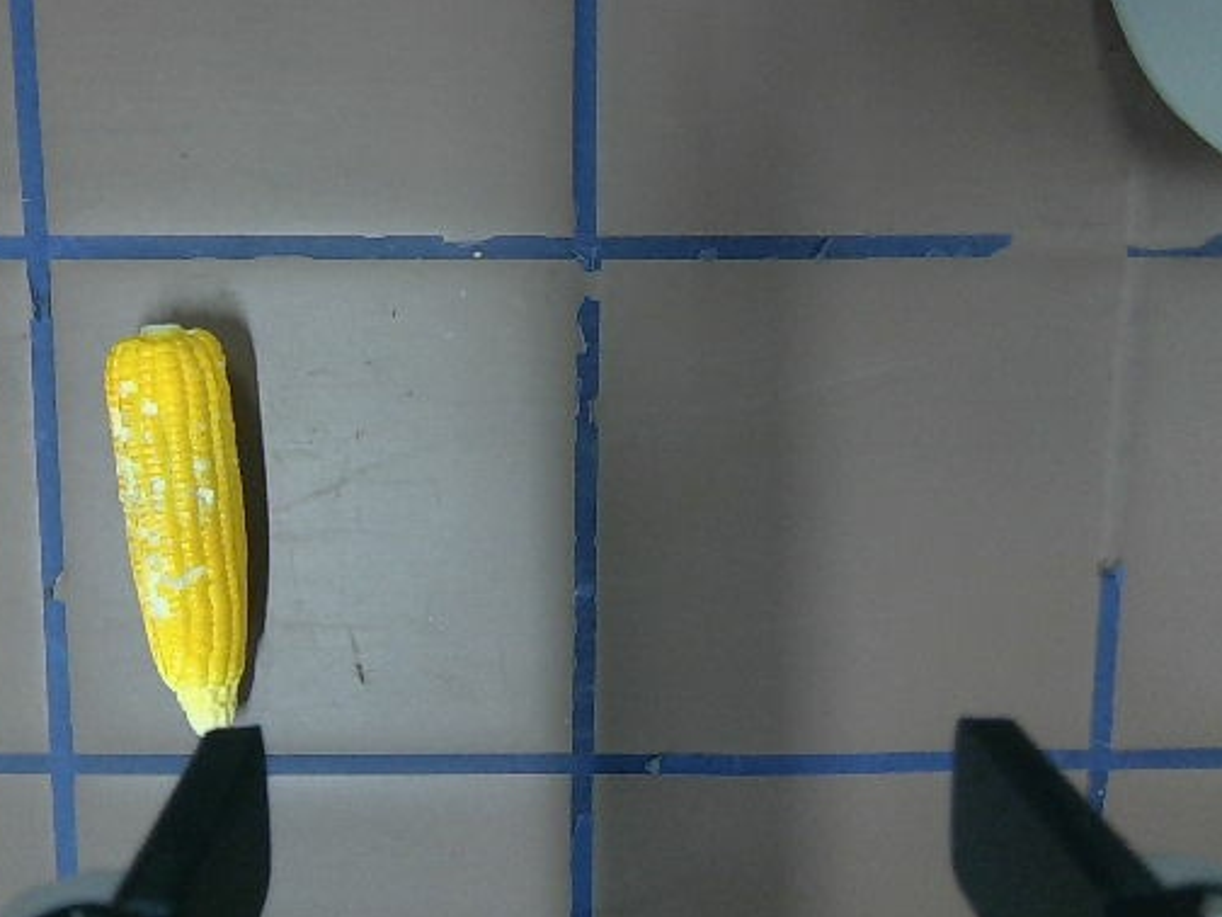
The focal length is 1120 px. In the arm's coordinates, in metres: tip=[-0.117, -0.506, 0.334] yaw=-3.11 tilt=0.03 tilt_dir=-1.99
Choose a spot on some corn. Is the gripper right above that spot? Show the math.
Corn: at (170, 403)
Where the gripper would land: (536, 413)
Offset right in the picture ≈ -0.148 m
Offset up in the picture ≈ 0.014 m
Picture right, in the arm's axes = (cos(yaw), sin(yaw)) = (cos(-3.11), sin(-3.11)) = (-1.000, -0.032)
Picture up, in the arm's axes = (-sin(yaw), cos(yaw)) = (0.032, -1.000)
Move = offset right · picture right + offset up · picture up = -0.148 · (-1.000, -0.032) + 0.014 · (0.032, -1.000) = (0.148, -0.009) m
Goal = tip + move = (-0.117, -0.506) + (0.148, -0.009) = (0.031, -0.515) m
Length of the move = √(0.148² + (-0.009)²) = 0.148 m
Lined up (within 0.02 m)? 0.148 ≥ 0.02, so no
